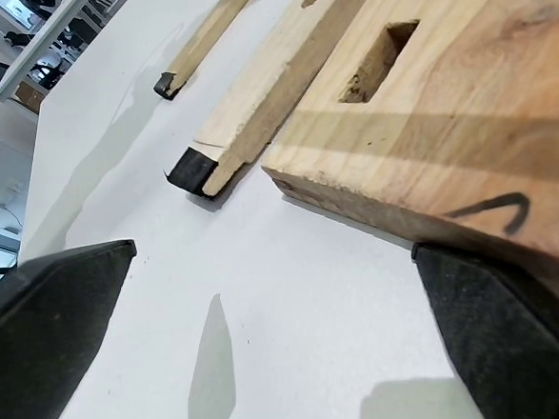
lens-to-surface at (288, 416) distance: 86 mm
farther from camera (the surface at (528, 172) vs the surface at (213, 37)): the surface at (213, 37)
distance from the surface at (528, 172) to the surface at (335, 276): 60 mm
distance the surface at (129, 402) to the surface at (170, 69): 249 mm
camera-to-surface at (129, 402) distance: 120 mm
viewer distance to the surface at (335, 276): 102 mm
